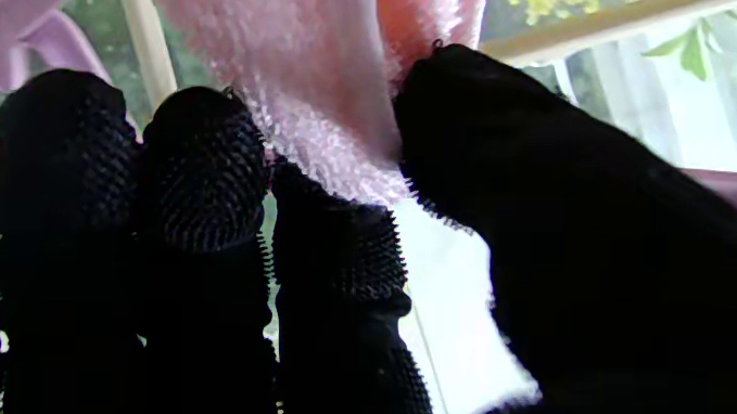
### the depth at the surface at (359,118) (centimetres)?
9.2 centimetres.

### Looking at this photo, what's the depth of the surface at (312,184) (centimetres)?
10.1 centimetres.

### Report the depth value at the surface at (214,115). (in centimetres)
8.2 centimetres.

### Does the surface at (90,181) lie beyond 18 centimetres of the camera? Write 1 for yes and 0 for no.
0

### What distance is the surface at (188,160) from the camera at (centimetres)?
8.2 centimetres.

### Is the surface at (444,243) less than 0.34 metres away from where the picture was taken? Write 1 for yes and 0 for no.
0

